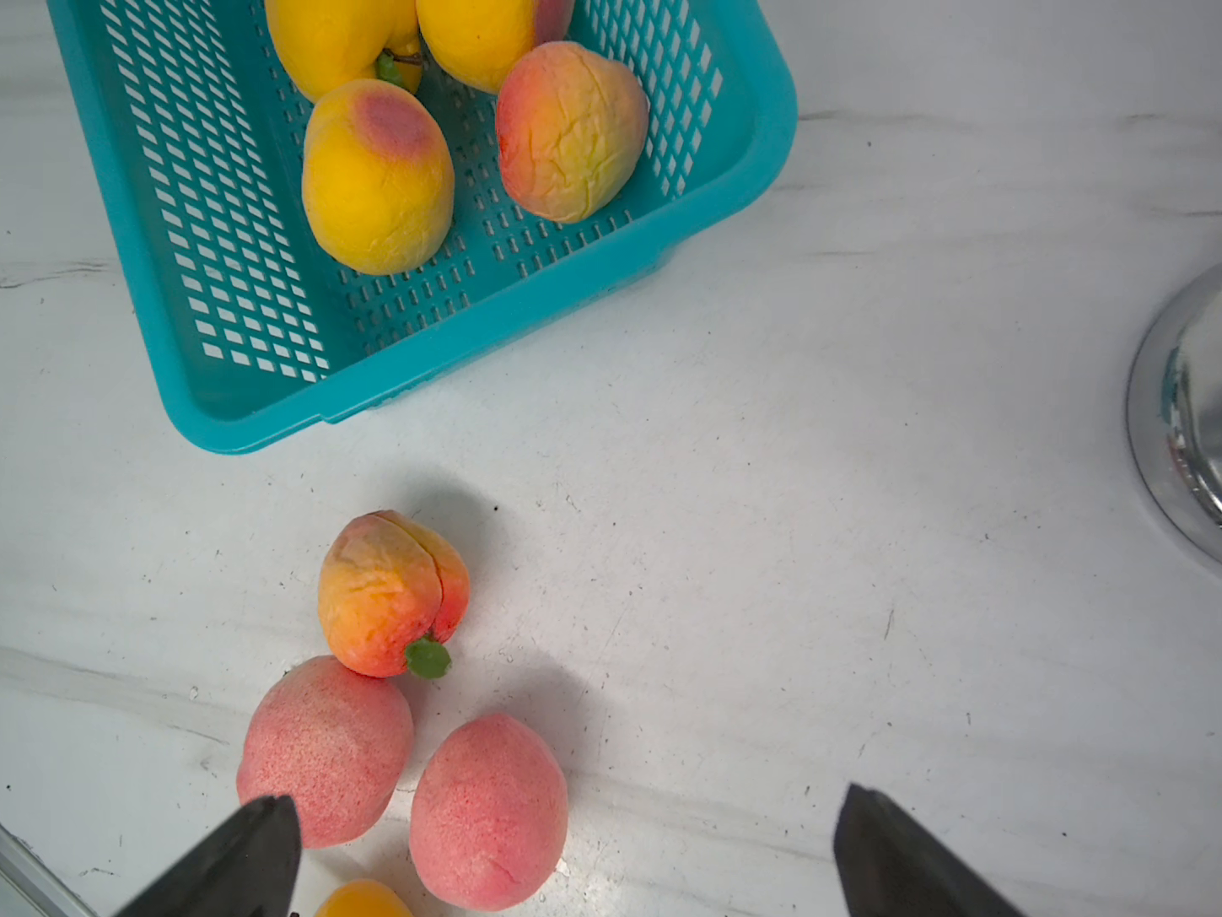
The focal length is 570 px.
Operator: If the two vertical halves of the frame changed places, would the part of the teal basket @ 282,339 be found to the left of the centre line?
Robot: no
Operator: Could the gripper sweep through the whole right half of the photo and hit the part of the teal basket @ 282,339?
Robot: no
